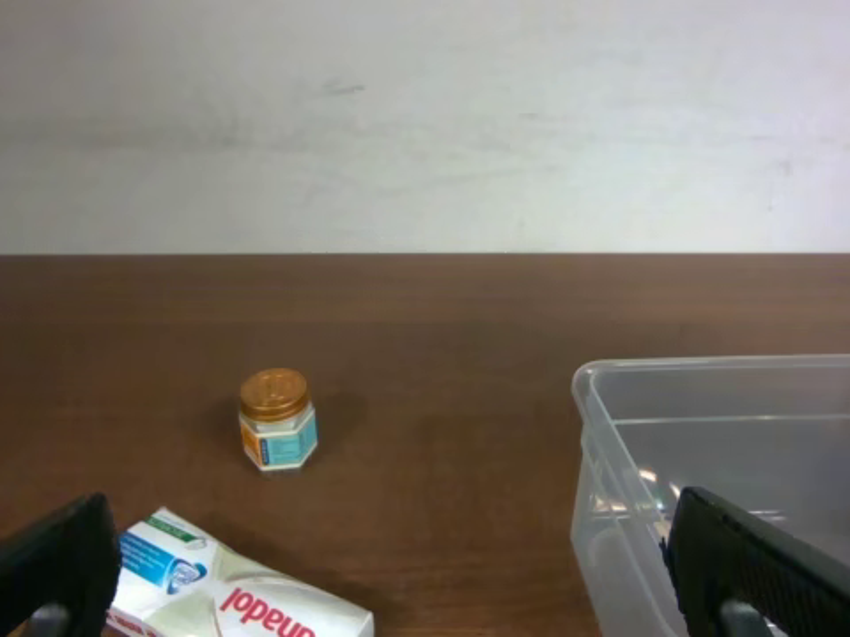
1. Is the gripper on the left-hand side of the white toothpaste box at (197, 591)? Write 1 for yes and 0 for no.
0
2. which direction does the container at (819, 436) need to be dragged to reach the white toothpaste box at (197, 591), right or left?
Left.
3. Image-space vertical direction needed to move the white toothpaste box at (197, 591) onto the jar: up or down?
Up.
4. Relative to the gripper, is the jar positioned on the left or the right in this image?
Left.
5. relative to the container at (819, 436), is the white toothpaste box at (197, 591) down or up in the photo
Down.
